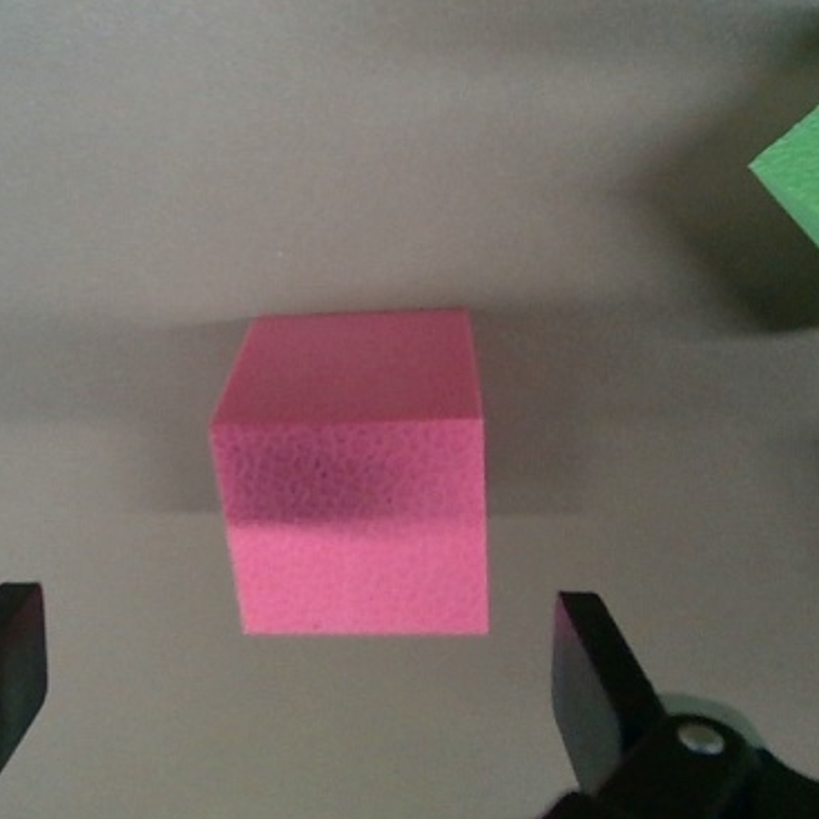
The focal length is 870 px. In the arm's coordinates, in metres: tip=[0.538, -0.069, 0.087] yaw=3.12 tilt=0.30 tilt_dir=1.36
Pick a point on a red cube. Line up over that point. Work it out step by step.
Red cube: pixel (353, 469)
Going straight down, the gripper lands at: (318, 520)
Offset right in the picture ≈ 0.009 m
Offset up in the picture ≈ 0.014 m
Picture right, in the arm's axes = (cos(yaw), sin(yaw)) = (cos(3.12), sin(3.12)) = (-1.000, 0.022)
Picture up, in the arm's axes = (-sin(yaw), cos(yaw)) = (-0.022, -1.000)
Move = offset right × picture right + offset up × picture up = 0.009 × (-1.000, 0.022) + 0.014 × (-0.022, -1.000) = (-0.009, -0.014) m
Goal = tip + move = (0.538, -0.069) + (-0.009, -0.014) = (0.529, -0.083) m
Length of the move = √((-0.009)² + (-0.014)²) = 0.017 m
Already lined up (within 0.02 m)? 0.017 < 0.02, so yes
